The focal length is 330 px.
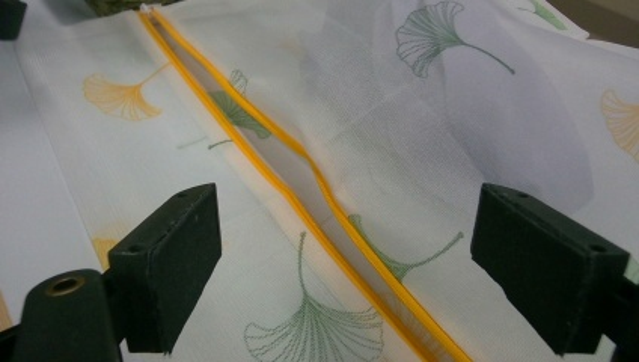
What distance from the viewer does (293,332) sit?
12.5 cm

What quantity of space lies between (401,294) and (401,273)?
0.010 meters

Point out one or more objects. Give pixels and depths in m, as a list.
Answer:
- zip (291,195): 0.166 m

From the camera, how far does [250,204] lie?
0.161m

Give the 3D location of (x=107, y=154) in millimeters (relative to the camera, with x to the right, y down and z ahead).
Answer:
(-109, -13, 168)

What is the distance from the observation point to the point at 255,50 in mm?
253

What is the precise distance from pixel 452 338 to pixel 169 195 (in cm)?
14.1

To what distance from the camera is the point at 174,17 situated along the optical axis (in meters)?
0.268

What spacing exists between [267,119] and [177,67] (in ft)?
0.264

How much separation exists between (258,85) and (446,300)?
6.82 inches

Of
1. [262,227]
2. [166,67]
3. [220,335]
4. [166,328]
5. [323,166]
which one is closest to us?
[166,328]

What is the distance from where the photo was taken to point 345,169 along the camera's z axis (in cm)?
18.2

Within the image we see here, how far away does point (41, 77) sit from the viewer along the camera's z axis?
0.199 m

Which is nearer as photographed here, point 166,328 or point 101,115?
point 166,328

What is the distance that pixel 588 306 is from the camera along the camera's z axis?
0.063 meters

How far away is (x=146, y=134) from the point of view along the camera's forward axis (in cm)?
18.1

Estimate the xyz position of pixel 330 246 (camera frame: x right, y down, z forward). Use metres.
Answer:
(0.006, 0.030, 0.151)

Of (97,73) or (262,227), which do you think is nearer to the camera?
(262,227)
